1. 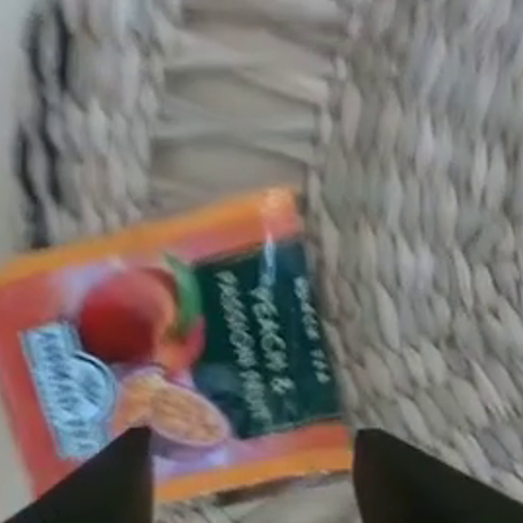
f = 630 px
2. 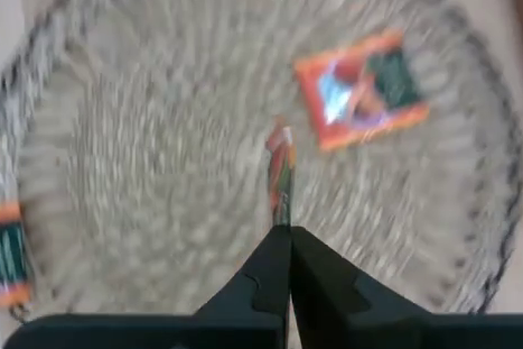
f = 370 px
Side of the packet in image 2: right.
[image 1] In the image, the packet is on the left.
